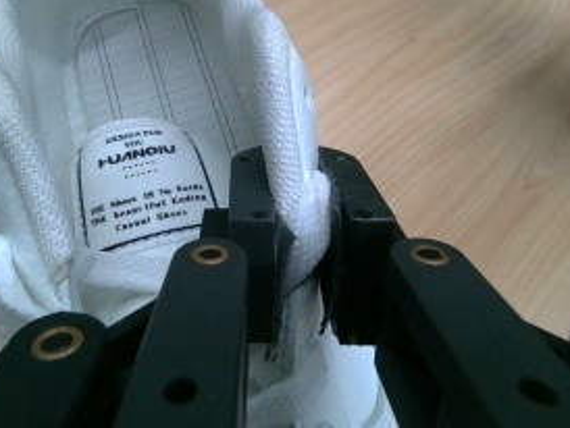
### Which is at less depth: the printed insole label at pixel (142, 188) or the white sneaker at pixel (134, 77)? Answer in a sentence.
Of the printed insole label at pixel (142, 188) and the white sneaker at pixel (134, 77), the shallower in depth is the printed insole label.

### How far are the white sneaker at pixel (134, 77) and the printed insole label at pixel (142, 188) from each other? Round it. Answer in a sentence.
The straight-line distance between the white sneaker at pixel (134, 77) and the printed insole label at pixel (142, 188) is 6 centimetres.

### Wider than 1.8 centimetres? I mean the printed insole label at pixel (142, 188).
yes

